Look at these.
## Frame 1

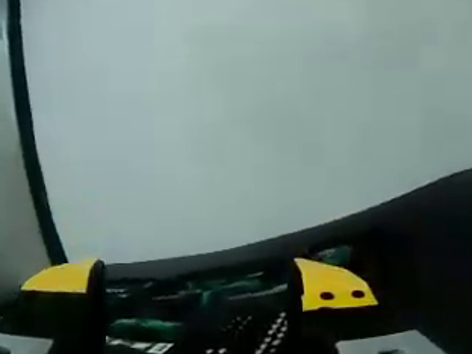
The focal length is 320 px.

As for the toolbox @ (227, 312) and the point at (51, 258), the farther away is the point at (51, 258).
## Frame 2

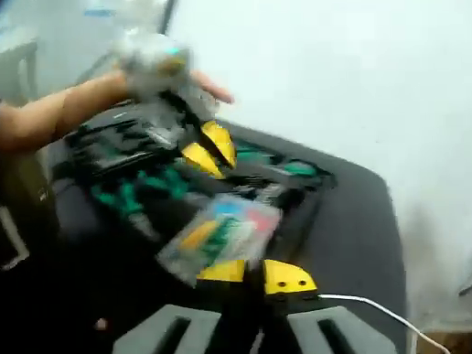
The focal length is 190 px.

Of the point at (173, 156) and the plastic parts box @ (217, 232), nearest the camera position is the plastic parts box @ (217, 232).
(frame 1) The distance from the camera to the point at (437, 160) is 49.1 centimetres.
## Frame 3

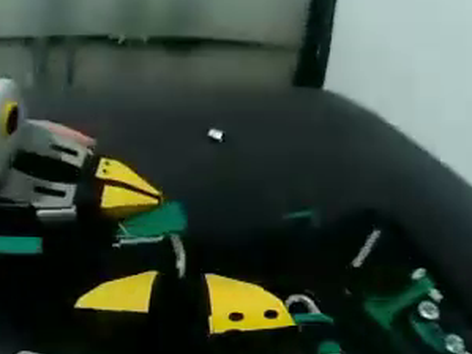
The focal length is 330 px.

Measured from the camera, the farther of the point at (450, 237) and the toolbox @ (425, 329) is the point at (450, 237).
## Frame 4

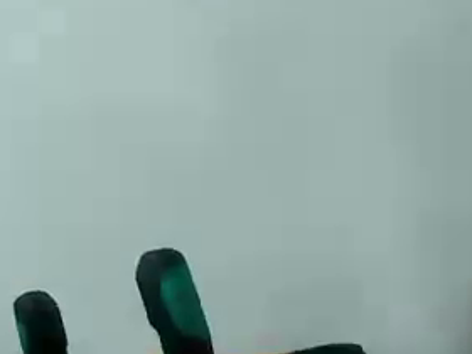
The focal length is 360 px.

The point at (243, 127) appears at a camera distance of 43.1 centimetres.
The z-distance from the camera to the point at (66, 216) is 45.9 centimetres.
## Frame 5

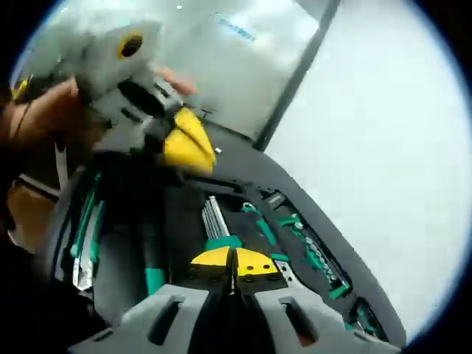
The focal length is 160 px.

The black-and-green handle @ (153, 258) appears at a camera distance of 10.2 centimetres.
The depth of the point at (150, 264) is 9.6 centimetres.
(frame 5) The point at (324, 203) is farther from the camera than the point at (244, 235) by 33.3 centimetres.
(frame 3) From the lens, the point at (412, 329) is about 18.5 centimetres away.
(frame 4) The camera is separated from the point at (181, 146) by 44.0 centimetres.
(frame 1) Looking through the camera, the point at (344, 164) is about 57.2 centimetres away.
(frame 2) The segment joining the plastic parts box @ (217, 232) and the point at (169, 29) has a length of 120.2 centimetres.
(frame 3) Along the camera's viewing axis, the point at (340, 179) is 39.5 centimetres out.
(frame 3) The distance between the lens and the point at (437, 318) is 19.2 centimetres.
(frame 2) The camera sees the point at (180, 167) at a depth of 32.5 centimetres.
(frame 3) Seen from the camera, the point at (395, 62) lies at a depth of 56.6 centimetres.
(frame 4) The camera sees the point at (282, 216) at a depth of 42.9 centimetres.
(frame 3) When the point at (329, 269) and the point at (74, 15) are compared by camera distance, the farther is the point at (74, 15).
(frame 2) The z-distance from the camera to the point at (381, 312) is 12.9 centimetres.
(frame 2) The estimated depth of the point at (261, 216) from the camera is 23.3 centimetres.
